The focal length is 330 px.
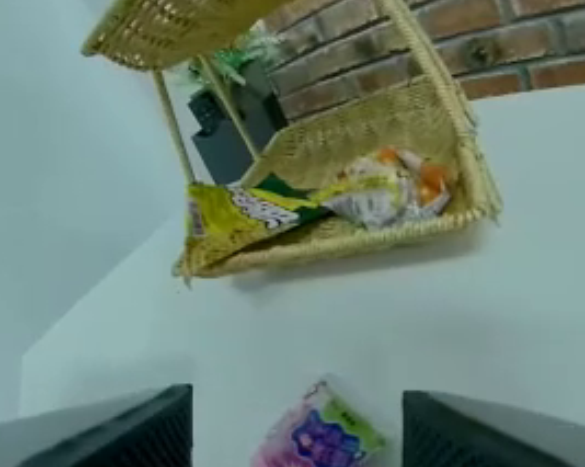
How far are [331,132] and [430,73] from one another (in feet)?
0.731

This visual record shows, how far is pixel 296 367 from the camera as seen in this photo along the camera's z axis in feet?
0.632

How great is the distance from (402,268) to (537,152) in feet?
0.509

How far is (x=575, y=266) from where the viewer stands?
0.471 feet

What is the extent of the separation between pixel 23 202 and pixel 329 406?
797 millimetres

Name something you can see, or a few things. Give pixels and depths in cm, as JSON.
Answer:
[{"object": "basket", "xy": [316, 126], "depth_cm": 39.1}, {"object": "small pink packet", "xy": [307, 454], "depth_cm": 10.4}]

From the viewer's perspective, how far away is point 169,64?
0.211 m

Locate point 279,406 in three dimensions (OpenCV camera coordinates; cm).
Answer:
(-0.8, 9.8, 17.6)

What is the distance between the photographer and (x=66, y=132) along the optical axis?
0.653 m

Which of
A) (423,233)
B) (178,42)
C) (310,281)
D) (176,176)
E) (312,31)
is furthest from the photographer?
(176,176)

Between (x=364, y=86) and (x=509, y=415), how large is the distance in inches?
23.37

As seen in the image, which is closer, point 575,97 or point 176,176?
point 575,97

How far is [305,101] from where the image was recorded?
2.217 ft

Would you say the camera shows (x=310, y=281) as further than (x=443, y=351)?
Yes

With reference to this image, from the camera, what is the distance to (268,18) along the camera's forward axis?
583 millimetres

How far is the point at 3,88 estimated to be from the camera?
0.561m

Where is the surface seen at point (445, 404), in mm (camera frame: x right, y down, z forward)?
(38, 42, 73)

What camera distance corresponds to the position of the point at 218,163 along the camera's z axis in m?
0.559
